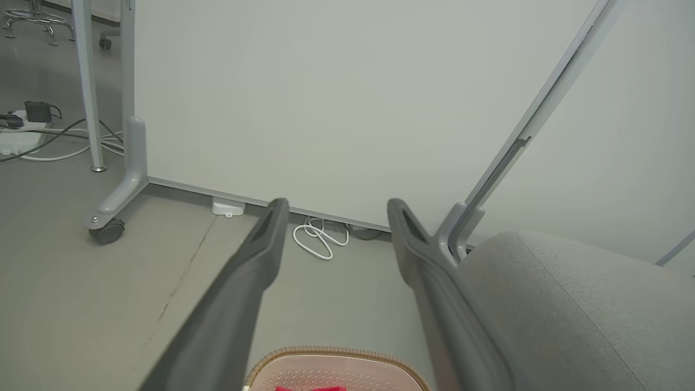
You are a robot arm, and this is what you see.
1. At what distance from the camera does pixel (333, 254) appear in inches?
31.3 in or so.
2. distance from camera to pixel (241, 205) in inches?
I'd say 31.3 in.
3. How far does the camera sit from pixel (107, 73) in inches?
Approximately 55.5 in.
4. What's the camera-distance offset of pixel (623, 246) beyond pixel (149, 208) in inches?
My estimate is 13.6 in.
